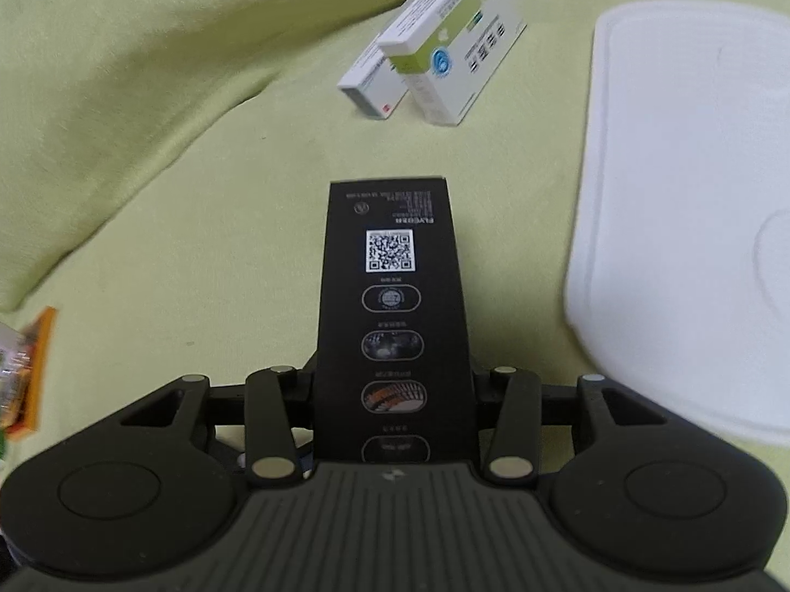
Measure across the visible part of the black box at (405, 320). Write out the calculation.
True size ≈ 3.6 cm
Edge pixels: (319, 322), (464, 319)
Apparent size = sqrt((464 - 319)^2 + (322 - 319)^2) = 145 px
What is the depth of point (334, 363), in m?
0.095
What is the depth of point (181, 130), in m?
0.423
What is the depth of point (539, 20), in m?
0.270
